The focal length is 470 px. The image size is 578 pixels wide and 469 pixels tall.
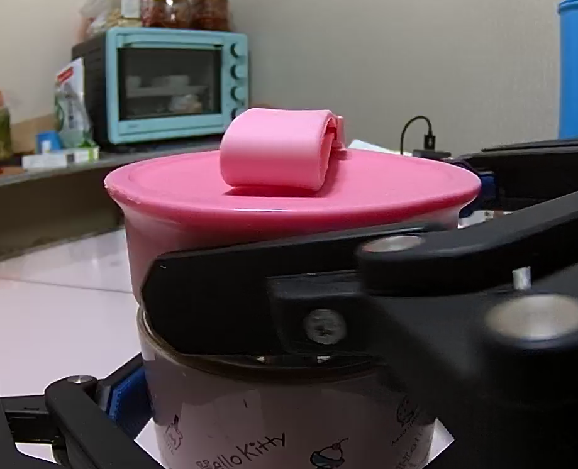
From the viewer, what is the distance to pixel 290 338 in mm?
69

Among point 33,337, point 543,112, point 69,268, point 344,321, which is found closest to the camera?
point 344,321

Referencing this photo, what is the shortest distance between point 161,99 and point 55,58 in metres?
0.355

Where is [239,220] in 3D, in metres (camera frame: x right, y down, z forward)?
(-0.008, -0.002, 0.079)

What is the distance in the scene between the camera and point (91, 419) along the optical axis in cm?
7.9

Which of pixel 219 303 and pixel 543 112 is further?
pixel 543 112

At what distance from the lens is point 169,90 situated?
3.884ft

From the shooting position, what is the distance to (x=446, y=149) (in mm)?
1015

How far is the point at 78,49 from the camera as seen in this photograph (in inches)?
44.58

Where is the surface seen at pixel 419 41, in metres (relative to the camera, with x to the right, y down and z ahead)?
(0.297, -0.443, 0.989)

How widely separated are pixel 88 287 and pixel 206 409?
14.79 inches

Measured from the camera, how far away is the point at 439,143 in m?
1.021

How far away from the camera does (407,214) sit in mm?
81

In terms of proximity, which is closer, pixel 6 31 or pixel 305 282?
pixel 305 282

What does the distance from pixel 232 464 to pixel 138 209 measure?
54 millimetres

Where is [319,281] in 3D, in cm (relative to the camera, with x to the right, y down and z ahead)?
(0.5, 0.7, 7.1)

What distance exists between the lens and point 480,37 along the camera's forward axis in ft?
2.934

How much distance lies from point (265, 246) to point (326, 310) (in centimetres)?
1.7

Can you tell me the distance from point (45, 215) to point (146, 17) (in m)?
0.593

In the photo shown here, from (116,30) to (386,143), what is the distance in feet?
2.341

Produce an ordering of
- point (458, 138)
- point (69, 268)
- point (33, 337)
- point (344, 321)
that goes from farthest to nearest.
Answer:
point (458, 138) > point (69, 268) > point (33, 337) > point (344, 321)

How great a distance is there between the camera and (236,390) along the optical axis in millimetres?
81

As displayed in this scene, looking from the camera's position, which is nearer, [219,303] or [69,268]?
[219,303]
